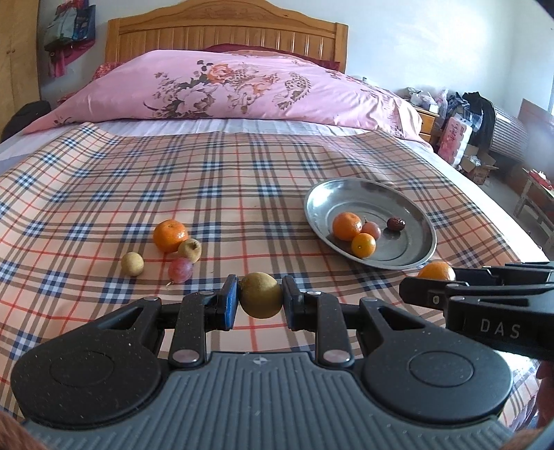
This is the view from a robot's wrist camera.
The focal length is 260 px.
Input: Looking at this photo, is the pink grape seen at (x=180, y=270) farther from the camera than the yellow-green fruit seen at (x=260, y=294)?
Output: yes
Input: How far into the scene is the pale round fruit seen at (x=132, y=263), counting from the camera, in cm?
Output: roughly 26.1 centimeters
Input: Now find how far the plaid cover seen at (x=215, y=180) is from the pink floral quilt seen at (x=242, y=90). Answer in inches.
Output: roughly 19.8 inches
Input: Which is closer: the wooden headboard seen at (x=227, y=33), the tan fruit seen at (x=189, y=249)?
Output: the tan fruit
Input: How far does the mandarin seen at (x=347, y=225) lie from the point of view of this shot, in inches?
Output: roughly 13.0 inches
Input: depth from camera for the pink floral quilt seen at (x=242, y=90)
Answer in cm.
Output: roughly 79.3 centimeters
